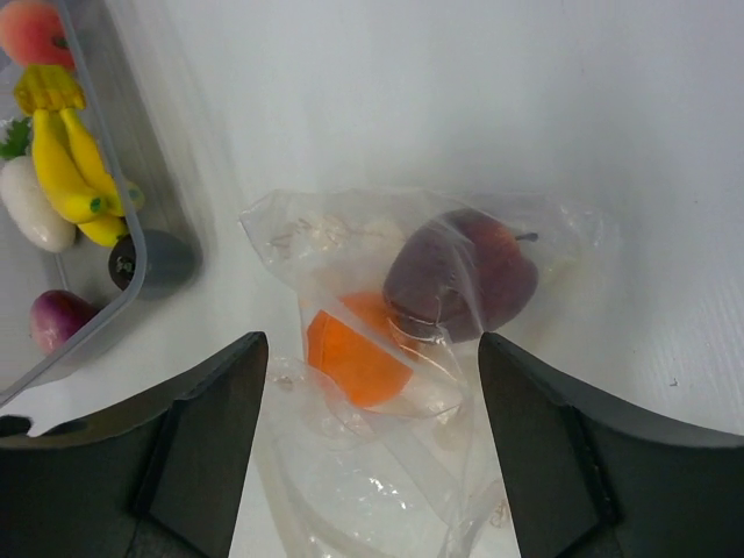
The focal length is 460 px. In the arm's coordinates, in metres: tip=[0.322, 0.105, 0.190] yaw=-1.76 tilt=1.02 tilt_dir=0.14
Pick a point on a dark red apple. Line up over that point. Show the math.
Dark red apple: pixel (460, 278)
Where the gripper would land: (477, 330)
Offset right in the image ≈ -0.006 m
Offset up in the image ≈ 0.029 m
Image right, in the arm's axes = (cos(yaw), sin(yaw)) = (cos(-1.76), sin(-1.76)) = (-0.188, -0.982)
Image up, in the arm's axes = (-sin(yaw), cos(yaw)) = (0.982, -0.188)
Move = offset right × image right + offset up × image up = -0.006 × (-0.188, -0.982) + 0.029 × (0.982, -0.188) = (0.030, 0.000) m
Goal = tip + move = (0.322, 0.105) + (0.030, 0.000) = (0.352, 0.105) m
Length of the move = √(0.030² + 0.000²) = 0.030 m
Already lined up (within 0.02 m)? 0.030 ≥ 0.02, so no
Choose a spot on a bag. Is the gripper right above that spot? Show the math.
Bag: pixel (378, 465)
Where the gripper would land: (477, 330)
Offset right in the image ≈ -0.095 m
Offset up in the image ≈ -0.105 m
Image right, in the arm's axes = (cos(yaw), sin(yaw)) = (cos(-1.76), sin(-1.76)) = (-0.188, -0.982)
Image up, in the arm's axes = (-sin(yaw), cos(yaw)) = (0.982, -0.188)
Move = offset right × image right + offset up × image up = -0.095 × (-0.188, -0.982) + (-0.105) × (0.982, -0.188) = (-0.085, 0.113) m
Goal = tip + move = (0.322, 0.105) + (-0.085, 0.113) = (0.237, 0.218) m
Length of the move = √((-0.085)² + 0.113²) = 0.141 m
Lined up (within 0.02 m)? 0.141 ≥ 0.02, so no
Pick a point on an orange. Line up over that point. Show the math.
Orange: pixel (367, 374)
Where the gripper would land: (477, 330)
Offset right in the image ≈ -0.074 m
Offset up in the image ≈ -0.029 m
Image right, in the arm's axes = (cos(yaw), sin(yaw)) = (cos(-1.76), sin(-1.76)) = (-0.188, -0.982)
Image up, in the arm's axes = (-sin(yaw), cos(yaw)) = (0.982, -0.188)
Move = offset right × image right + offset up × image up = -0.074 × (-0.188, -0.982) + (-0.029) × (0.982, -0.188) = (-0.015, 0.078) m
Goal = tip + move = (0.322, 0.105) + (-0.015, 0.078) = (0.307, 0.183) m
Length of the move = √((-0.015)² + 0.078²) = 0.079 m
Already lined up (within 0.02 m)? 0.079 ≥ 0.02, so no
